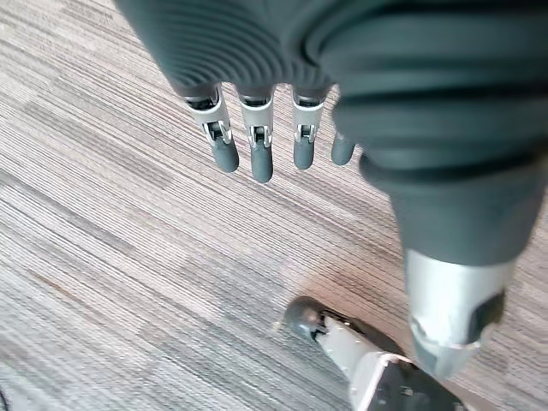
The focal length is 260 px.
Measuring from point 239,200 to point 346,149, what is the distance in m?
0.368

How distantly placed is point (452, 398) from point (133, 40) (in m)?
0.789

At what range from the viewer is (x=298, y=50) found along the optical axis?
61mm

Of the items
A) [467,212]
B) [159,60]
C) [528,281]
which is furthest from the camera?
[528,281]

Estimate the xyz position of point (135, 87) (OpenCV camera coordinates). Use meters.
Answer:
(-0.308, -0.262, 0.545)

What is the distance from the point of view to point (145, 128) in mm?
527

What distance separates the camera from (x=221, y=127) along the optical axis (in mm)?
135

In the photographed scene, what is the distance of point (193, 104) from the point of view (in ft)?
0.361

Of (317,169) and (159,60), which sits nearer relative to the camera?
(159,60)

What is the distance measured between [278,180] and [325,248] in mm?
161

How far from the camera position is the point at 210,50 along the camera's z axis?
6.8 cm

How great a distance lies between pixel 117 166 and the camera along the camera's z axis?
50.9 centimetres

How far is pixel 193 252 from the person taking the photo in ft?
1.578

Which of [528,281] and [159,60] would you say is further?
[528,281]

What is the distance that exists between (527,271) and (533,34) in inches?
24.41

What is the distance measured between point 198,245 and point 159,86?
34.9 centimetres

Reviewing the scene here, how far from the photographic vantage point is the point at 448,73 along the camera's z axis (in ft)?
0.137

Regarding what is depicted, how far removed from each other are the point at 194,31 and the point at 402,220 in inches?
2.62

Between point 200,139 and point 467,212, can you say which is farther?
point 200,139

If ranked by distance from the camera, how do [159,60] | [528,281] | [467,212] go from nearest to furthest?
[467,212] → [159,60] → [528,281]

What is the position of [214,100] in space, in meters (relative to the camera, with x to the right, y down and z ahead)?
(-0.029, -0.048, 0.111)

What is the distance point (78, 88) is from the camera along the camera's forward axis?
53.4cm

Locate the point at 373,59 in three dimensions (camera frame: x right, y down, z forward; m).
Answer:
(0.016, -0.027, 0.046)
